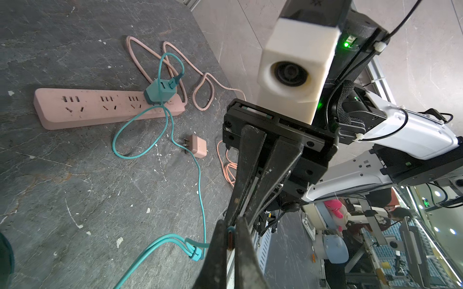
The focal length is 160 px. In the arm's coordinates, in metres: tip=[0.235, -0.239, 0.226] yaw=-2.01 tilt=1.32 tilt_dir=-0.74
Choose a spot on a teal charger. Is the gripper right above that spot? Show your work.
Teal charger: pixel (160, 92)
Spot straight below the gripper: (102, 260)
Offset right in the image ≈ -0.036 m (measured parallel to the ground, though from here the point appears right of the landing spot)
Offset up in the image ≈ 0.223 m
Image right, in the arm's axes = (cos(yaw), sin(yaw)) = (cos(-2.01), sin(-2.01)) = (-0.425, -0.905)
Image up, in the arm's axes = (-sin(yaw), cos(yaw)) = (0.905, -0.425)
Move = offset right * image right + offset up * image up = -0.036 * (-0.425, -0.905) + 0.223 * (0.905, -0.425) = (0.217, -0.062) m
Target = tip + move = (0.235, -0.239) + (0.217, -0.062) = (0.452, -0.301) m
Length of the move = sqrt(0.217^2 + (-0.062)^2) = 0.226 m
Lined up (within 0.02 m)? 0.226 >= 0.02, so no
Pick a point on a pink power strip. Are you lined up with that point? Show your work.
Pink power strip: pixel (100, 109)
Spot straight below the gripper: (102, 260)
Offset right in the image ≈ -0.090 m
Offset up in the image ≈ 0.162 m
Image right, in the arm's axes = (cos(yaw), sin(yaw)) = (cos(-2.01), sin(-2.01)) = (-0.425, -0.905)
Image up, in the arm's axes = (-sin(yaw), cos(yaw)) = (0.905, -0.425)
Move = offset right * image right + offset up * image up = -0.090 * (-0.425, -0.905) + 0.162 * (0.905, -0.425) = (0.185, 0.013) m
Target = tip + move = (0.235, -0.239) + (0.185, 0.013) = (0.420, -0.226) m
Length of the move = sqrt(0.185^2 + 0.013^2) = 0.185 m
Lined up (within 0.02 m)? 0.185 >= 0.02, so no
